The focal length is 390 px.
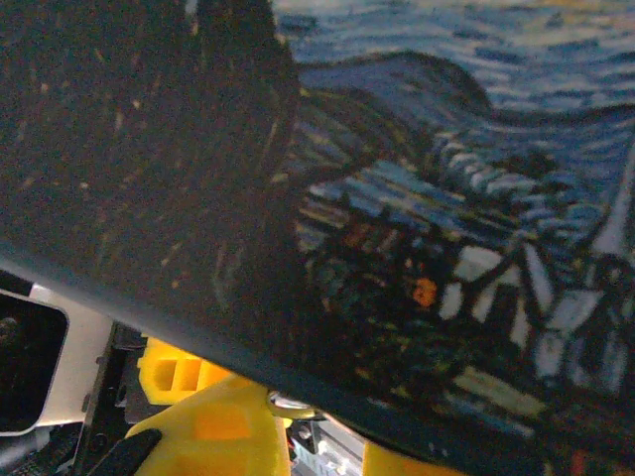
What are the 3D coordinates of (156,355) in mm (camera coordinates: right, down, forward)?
(-57, 41, 135)

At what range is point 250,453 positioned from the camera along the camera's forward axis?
5.8cm

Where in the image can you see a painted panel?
[446,249]

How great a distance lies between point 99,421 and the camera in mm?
141

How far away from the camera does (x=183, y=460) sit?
5.9 centimetres

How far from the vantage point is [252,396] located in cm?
7.5

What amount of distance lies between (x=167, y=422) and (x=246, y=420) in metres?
0.01

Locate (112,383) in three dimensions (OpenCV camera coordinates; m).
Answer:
(-0.079, 0.056, 0.147)

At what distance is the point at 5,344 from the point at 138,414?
5.2cm

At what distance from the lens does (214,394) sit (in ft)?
0.25

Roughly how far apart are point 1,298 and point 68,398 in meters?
0.04

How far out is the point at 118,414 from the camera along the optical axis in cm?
14.8

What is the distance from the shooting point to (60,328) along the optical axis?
0.14m

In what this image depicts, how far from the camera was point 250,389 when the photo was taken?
0.253 ft
